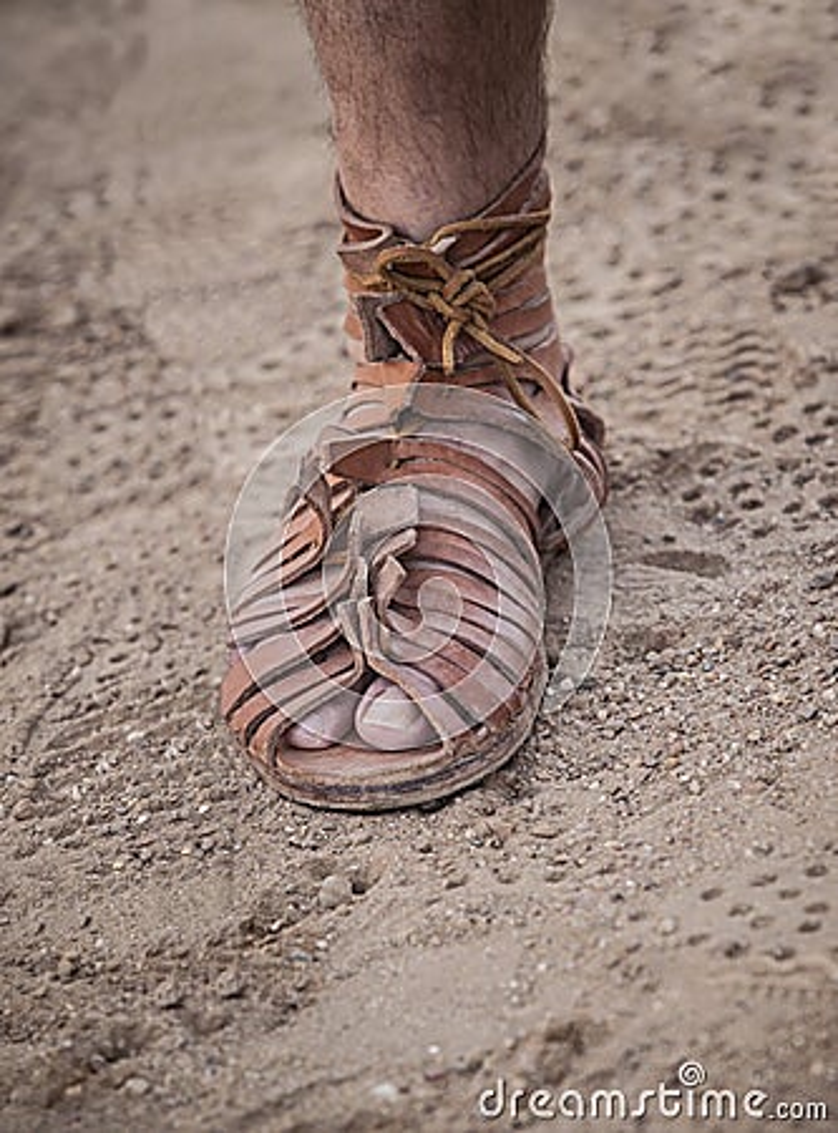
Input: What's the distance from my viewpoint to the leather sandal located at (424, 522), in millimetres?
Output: 861 mm
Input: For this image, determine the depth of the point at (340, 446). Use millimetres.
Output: 864 mm
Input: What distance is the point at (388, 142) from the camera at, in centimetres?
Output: 86.9 cm
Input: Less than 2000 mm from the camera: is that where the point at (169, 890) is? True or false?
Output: True
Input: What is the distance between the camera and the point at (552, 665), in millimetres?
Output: 894 mm
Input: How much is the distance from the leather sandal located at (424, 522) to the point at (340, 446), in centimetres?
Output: 3.8 cm
